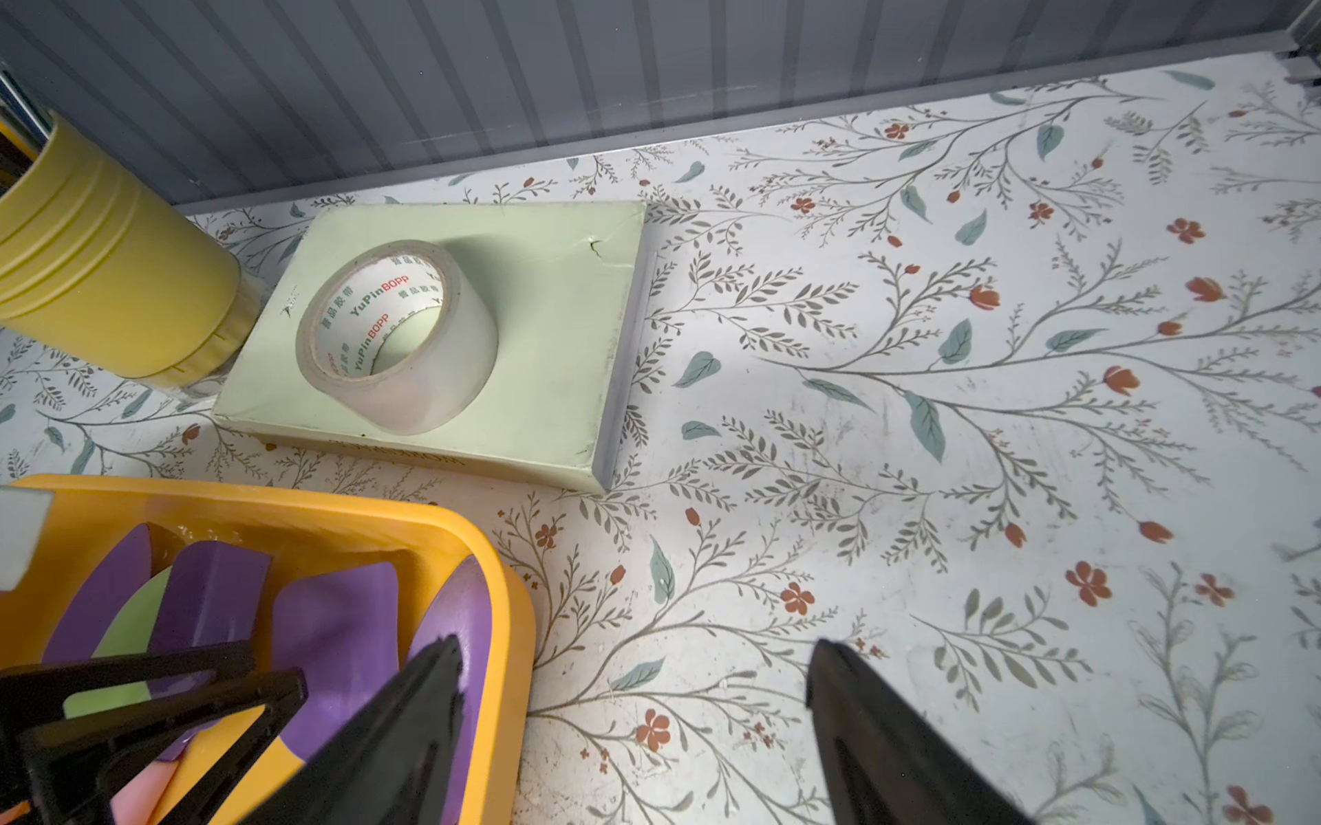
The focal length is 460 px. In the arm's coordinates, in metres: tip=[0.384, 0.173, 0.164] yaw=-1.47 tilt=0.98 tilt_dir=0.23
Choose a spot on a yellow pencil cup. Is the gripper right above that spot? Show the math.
Yellow pencil cup: at (121, 287)
Spot straight below the gripper: (698, 675)
Offset right in the image ~ -0.328 m
Offset up in the image ~ 0.187 m
Image right, in the arm's axes = (cos(yaw), sin(yaw)) = (cos(-1.47), sin(-1.47)) = (0.101, -0.995)
Image up, in the arm's axes = (-sin(yaw), cos(yaw)) = (0.995, 0.101)
Move = offset right * image right + offset up * image up = -0.328 * (0.101, -0.995) + 0.187 * (0.995, 0.101) = (0.153, 0.345) m
New position = tip + move = (0.384, 0.173) + (0.153, 0.345) = (0.537, 0.518) m
Distance to move = sqrt(0.153**2 + 0.345**2) = 0.377 m
Lined up (within 0.02 m)? 0.377 >= 0.02, so no
